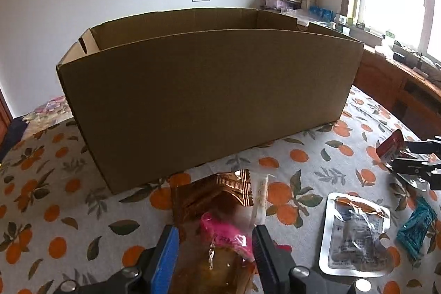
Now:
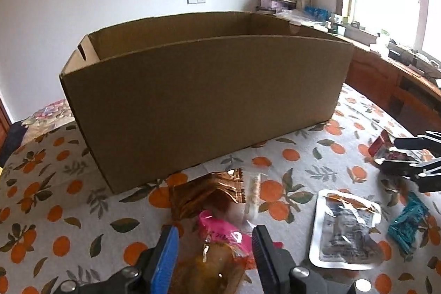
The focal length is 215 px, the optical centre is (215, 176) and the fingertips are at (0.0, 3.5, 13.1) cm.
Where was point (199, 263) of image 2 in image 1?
[204, 270]
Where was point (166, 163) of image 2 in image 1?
[169, 163]
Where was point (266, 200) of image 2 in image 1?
[273, 203]
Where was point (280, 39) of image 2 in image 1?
[288, 34]
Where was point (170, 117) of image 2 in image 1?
[174, 113]
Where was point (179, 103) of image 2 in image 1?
[183, 98]
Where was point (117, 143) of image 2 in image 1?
[116, 139]
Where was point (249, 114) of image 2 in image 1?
[256, 112]
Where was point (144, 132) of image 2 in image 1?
[145, 129]
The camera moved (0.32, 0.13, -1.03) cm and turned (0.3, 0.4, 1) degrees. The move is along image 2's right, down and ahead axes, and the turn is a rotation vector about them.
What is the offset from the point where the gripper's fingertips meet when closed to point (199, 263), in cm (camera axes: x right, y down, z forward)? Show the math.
Match in image 1: (204, 270)
Lens distortion: small
Without the rotation = (204, 270) rotated by (-0.3, -0.4, -1) degrees = (204, 272)
Shift in y = 272 - 263 = 9 px, too small to triangulate
Depth by eye ~ 11.5 cm
Right of the camera ~ -0.9 cm
Down from the camera ~ 5.0 cm
Offset = (right, down, depth) - fingertips = (-0.9, 5.0, 11.5) - (0.0, 3.5, 13.1) = (-0.9, 1.5, -1.6) cm
Would closing now pinch that exact spot? maybe
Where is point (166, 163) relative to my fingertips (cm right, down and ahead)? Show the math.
Match in image 1: (169, 163)
Lens distortion: small
Without the rotation = (169, 163) rotated by (-0.3, -0.4, -1) degrees = (167, 165)
Shift in y = 165 - 163 = 2 px, too small to triangulate
Depth by eye ~ 19.0 cm
Right of the camera = (x - centre x) * depth / focal length = (166 - 215) * 19.0 / 215 = -4.3 cm
Down from the camera = (y - centre y) * depth / focal length = (163 - 176) * 19.0 / 215 = -1.1 cm
Offset = (right, down, depth) - fingertips = (-4.3, -1.1, 19.0) - (0.0, 3.5, 13.1) = (-4.3, -4.6, 5.9) cm
Would closing now pinch that exact spot? no
